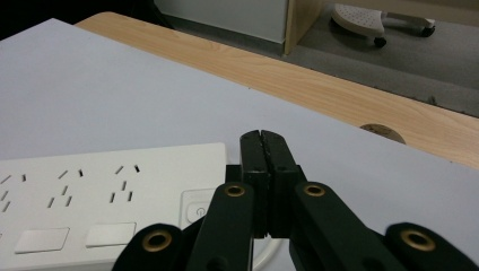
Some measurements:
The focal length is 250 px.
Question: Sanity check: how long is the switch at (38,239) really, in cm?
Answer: 2.9

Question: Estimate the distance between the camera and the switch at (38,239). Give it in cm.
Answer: 15.6

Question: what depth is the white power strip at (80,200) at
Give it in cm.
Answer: 17.3

